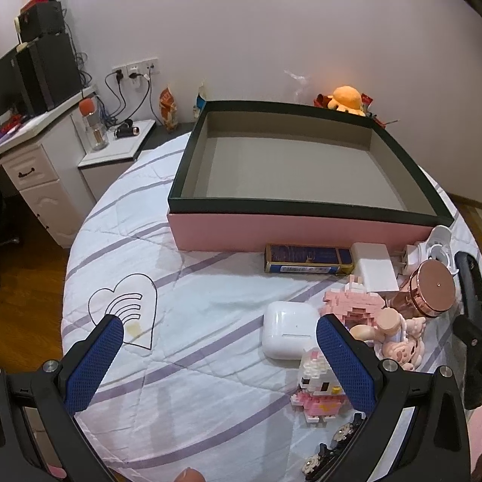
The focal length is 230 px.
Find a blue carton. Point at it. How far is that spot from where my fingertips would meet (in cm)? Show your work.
Where the fingertips would meet: at (217, 309), depth ≈ 13.1 cm
Blue carton: at (308, 259), depth ≈ 18.3 cm
Forward = object depth - fingertip depth = 18.3 - 13.1 = 5.2 cm
Right of the fingertips ≈ 7.5 cm
Down from the fingertips ≈ -2.6 cm
Distance = √(forward² + right² + down²) = √(5.2² + 7.5² + (-2.6)²) = 9.5 cm
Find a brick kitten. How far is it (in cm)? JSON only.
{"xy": [318, 385], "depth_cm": 10.9}
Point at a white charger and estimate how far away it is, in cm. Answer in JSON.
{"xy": [377, 270], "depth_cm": 16.4}
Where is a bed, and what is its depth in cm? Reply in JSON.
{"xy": [185, 295], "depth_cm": 18.1}
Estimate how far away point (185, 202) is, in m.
0.168
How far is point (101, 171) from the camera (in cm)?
92.0
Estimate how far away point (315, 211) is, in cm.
16.2
